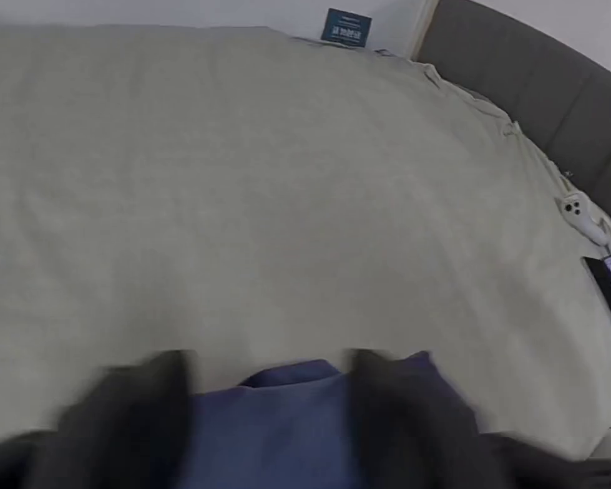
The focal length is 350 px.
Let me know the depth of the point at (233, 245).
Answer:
Approx. 0.339 m.
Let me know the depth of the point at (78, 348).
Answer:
Approx. 0.222 m.
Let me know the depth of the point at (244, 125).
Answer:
Approx. 0.492 m.
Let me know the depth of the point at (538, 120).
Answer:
Approx. 0.756 m.
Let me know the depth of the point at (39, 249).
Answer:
Approx. 0.258 m.
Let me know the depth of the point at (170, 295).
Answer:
Approx. 0.281 m.
